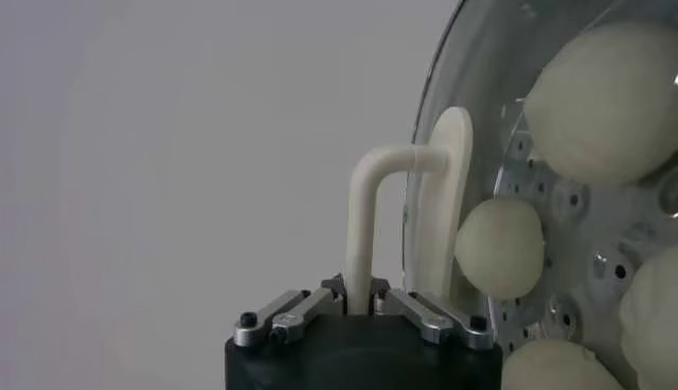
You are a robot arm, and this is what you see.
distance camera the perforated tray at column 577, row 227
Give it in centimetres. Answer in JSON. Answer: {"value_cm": 21}
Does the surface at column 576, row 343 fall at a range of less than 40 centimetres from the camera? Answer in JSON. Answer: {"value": true}
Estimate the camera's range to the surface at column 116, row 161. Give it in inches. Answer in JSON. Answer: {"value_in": 20}
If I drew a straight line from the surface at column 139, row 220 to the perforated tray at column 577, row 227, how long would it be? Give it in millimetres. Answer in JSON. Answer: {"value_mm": 549}
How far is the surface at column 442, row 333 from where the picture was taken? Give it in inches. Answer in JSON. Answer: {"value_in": 6}
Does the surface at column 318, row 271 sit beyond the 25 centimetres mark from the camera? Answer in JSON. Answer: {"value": true}
